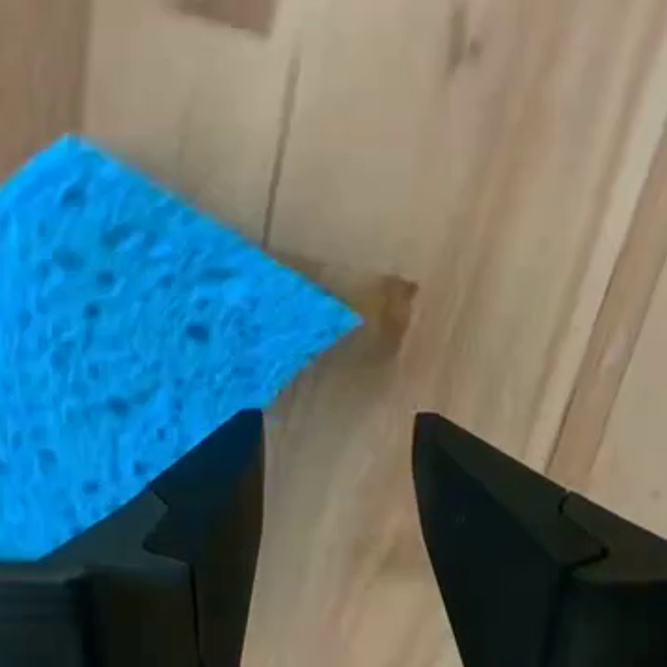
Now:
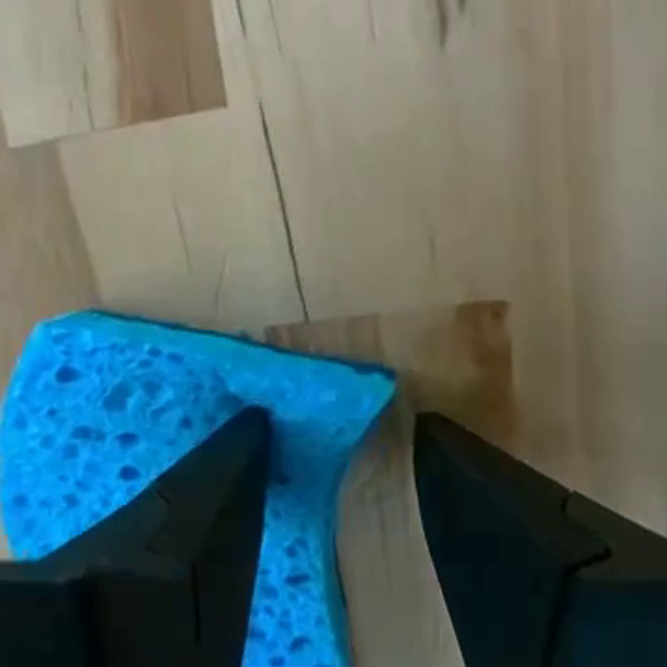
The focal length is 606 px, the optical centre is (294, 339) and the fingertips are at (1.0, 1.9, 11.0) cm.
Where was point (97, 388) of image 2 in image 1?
[100, 220]
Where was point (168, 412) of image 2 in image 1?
[157, 266]
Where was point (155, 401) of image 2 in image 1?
[150, 250]
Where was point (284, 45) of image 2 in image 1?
[333, 17]
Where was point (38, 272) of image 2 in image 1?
[21, 104]
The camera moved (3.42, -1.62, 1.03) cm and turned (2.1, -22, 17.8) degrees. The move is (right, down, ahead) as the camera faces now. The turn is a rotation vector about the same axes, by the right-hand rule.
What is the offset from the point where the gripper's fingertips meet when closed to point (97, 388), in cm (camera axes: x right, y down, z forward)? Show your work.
Same point in image 1: (100, 220)
Lens distortion: small
With the camera's turn undone = (100, 220) rotated by (-2.1, 22, -17.8) degrees = (314, 275)
Disparity in x = 314 - 97 = 217 px
Pixels from centre = 314 - 294 = 20 px
Depth = (focal length * move right - pixels from centre * move ahead) / disparity = (606 * 3.42 - 20 * 1.03) / 217 = (2072.52 - 20.6) / 217 = 2051.92 / 217 = 9.5 cm
Right of the camera = (x - centre x) * depth / focal length = (97 - 294) * 9.5 / 606 = -3.1 cm
Down from the camera = (y - centre y) * depth / focal length = (388 - 339) * 9.5 / 606 = 0.8 cm
Offset = (right, down, depth) - fingertips = (-3.1, 0.8, 9.5) - (1.0, 1.9, 11.0) = (-4.1, -1.1, -1.5) cm
Between the fingers? maybe
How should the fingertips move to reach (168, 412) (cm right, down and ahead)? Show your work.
Same point in image 1: (157, 266)
Lens distortion: small
With the camera's turn undone = (157, 266) rotated by (-2.1, 22, -17.8) degrees = (377, 298)
Disparity in x = 377 - 168 = 209 px
Pixels from centre = 377 - 294 = 83 px
Depth = (focal length * move right - pixels from centre * move ahead) / disparity = (606 * 3.42 - 83 * 1.03) / 209 = (2072.52 - 85.49) / 209 = 1987.03 / 209 = 9.5 cm
Right of the camera = (x - centre x) * depth / focal length = (168 - 294) * 9.5 / 606 = -2.0 cm
Down from the camera = (y - centre y) * depth / focal length = (412 - 339) * 9.5 / 606 = 1.1 cm
Offset = (right, down, depth) - fingertips = (-2.0, 1.1, 9.5) - (1.0, 1.9, 11.0) = (-3.0, -0.8, -1.5) cm
Between the fingers? maybe
